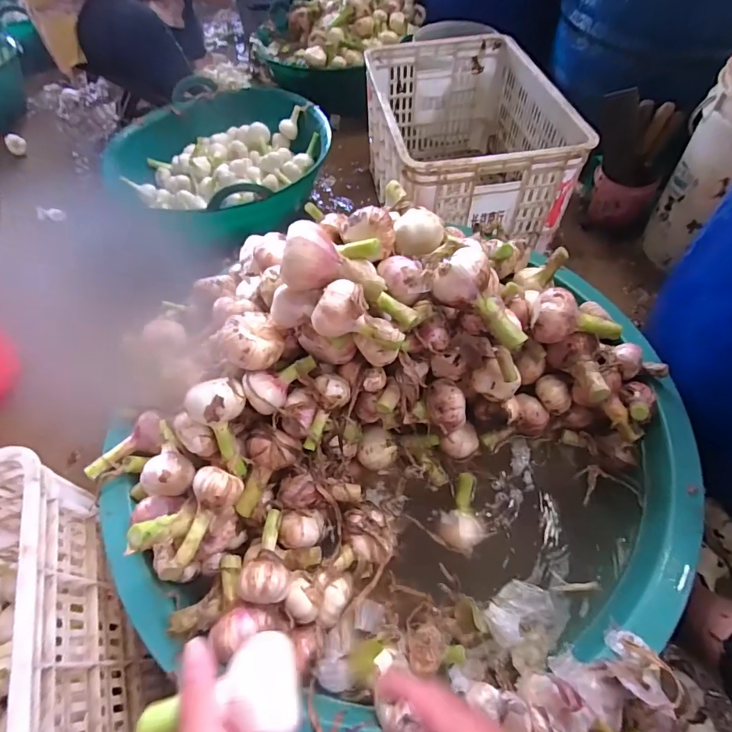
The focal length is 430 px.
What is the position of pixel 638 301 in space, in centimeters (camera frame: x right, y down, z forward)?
(62.4, -14.9, 98.3)

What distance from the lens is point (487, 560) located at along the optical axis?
50.5 cm

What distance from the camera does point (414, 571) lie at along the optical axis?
0.511 metres

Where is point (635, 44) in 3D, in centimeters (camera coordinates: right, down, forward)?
(64.8, -77.1, 103.1)

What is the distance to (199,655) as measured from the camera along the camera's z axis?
0.277 metres

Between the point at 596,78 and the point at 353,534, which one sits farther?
the point at 596,78

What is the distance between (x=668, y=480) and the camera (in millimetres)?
516

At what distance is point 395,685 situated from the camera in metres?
0.307

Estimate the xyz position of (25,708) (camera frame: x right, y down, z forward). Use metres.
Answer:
(-0.279, 0.280, 0.351)

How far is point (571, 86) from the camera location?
114.7 cm

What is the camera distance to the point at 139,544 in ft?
1.306

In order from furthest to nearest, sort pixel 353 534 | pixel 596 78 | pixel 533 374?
pixel 596 78 > pixel 533 374 > pixel 353 534

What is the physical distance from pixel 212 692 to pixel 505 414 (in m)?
0.403

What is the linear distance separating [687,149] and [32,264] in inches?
65.63

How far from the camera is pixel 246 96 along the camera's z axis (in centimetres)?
119.5

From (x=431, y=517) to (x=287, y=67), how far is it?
1.522m

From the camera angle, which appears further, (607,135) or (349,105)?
(349,105)

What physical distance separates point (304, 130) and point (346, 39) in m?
0.388

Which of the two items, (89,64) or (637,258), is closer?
(637,258)

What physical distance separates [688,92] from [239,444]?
139.7 cm

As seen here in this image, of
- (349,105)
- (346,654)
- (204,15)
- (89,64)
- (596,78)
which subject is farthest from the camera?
(204,15)

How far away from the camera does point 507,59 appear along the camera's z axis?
1.094 meters

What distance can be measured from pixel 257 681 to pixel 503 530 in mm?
338
